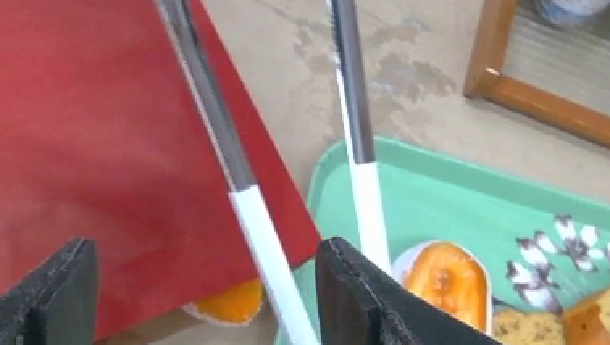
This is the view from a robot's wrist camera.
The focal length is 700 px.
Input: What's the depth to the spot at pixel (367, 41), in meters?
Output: It's roughly 0.548 m from the lens.
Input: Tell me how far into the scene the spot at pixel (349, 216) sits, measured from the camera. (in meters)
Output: About 0.474 m.
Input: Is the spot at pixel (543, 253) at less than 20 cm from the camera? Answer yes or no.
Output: no
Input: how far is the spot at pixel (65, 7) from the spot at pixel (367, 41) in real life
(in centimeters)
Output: About 23.4 cm, straight-line.
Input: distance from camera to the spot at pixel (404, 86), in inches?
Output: Close to 21.2 in.
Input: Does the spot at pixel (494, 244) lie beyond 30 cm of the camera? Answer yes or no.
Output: yes
